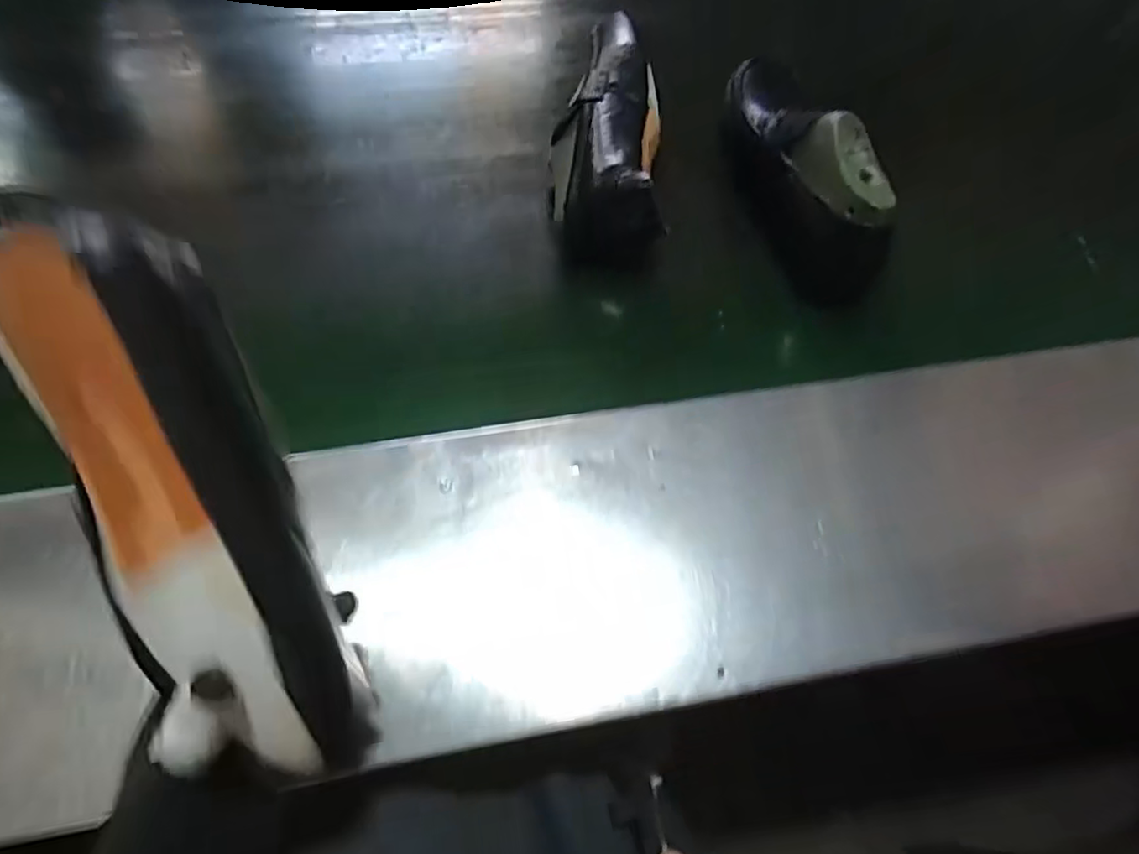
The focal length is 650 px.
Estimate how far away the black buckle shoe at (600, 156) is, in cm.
62.0
